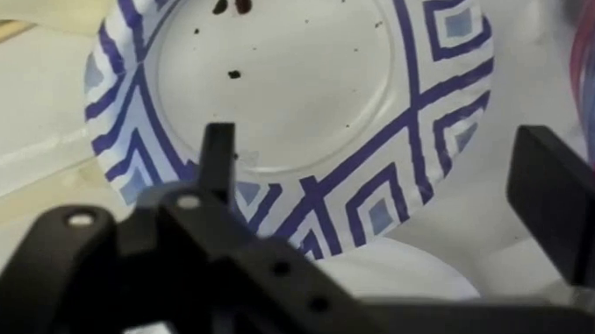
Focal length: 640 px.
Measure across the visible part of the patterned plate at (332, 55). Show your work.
Physical span ~ 14.3 cm
Opposite edges: (110, 15), (478, 123)
Span in the image = sqrt((478 - 110)**2 + (123 - 15)**2) = 384 px
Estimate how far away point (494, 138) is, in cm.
30.0
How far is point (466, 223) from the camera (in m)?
0.322
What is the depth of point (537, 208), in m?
0.147
